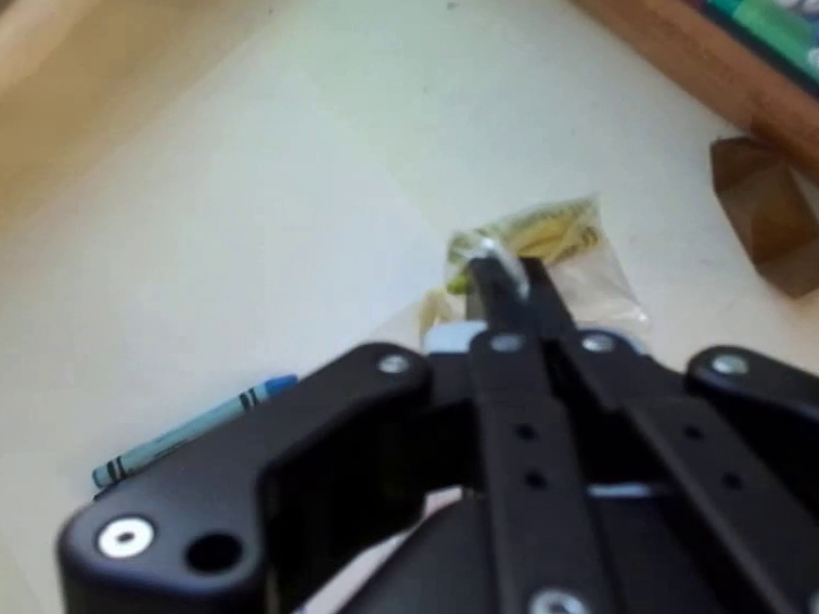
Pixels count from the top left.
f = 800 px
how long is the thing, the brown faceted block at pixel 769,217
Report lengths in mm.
Maybe 63 millimetres.
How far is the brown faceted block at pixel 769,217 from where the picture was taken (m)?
0.29 metres from the camera.
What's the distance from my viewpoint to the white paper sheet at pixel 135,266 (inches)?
It's 14 inches away.
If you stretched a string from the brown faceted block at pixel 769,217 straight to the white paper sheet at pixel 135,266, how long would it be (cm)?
Roughly 25 centimetres.
